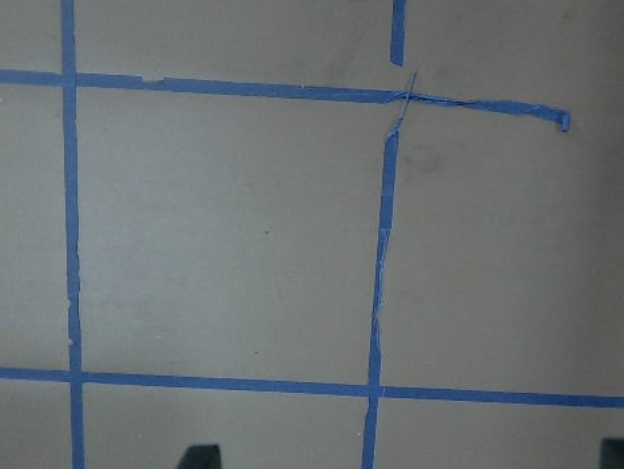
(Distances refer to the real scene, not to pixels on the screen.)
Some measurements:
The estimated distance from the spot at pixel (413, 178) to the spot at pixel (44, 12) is 11.8 in.
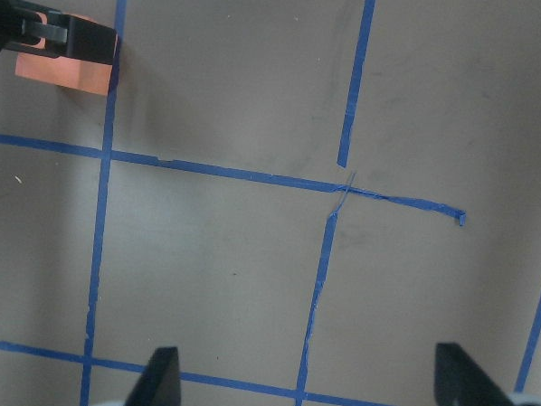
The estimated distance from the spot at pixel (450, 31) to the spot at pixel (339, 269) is 10.3 in.
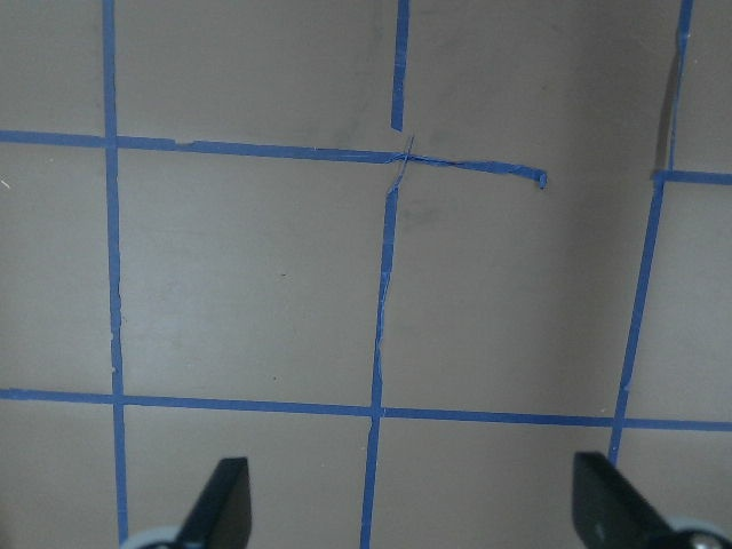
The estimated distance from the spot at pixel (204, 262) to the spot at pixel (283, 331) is 3.7 in.
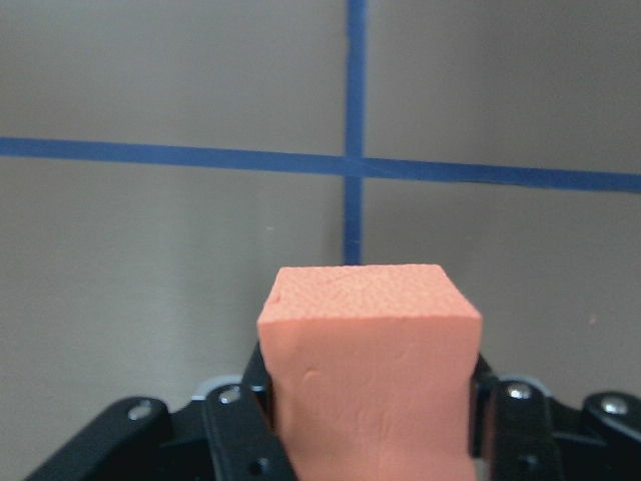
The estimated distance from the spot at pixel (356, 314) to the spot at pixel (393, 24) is 6.6 in.
